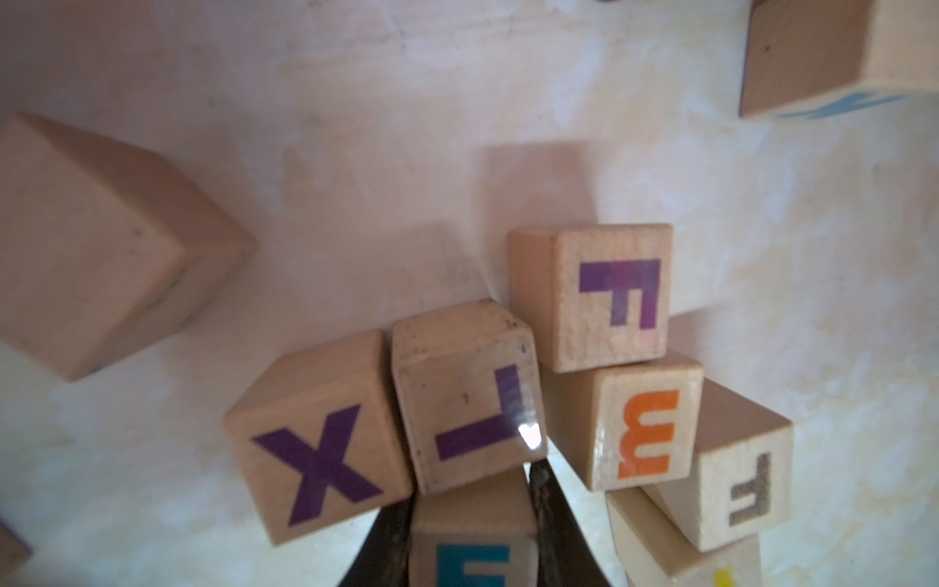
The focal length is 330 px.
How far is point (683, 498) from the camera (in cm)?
9.2
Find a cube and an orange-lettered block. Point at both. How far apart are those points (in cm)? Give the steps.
Cube: pixel (311, 424), depth ≈ 6.3 cm
Orange-lettered block: pixel (621, 414), depth ≈ 7.7 cm
Offset across the image ≈ 6.6 cm
Depth offset = 7.7 - 6.3 = 1.4 cm
Total distance = √(offset across the image² + depth offset²) = √(6.6² + 1.4²) = 6.7 cm
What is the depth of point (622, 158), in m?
0.10
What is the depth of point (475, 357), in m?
0.07
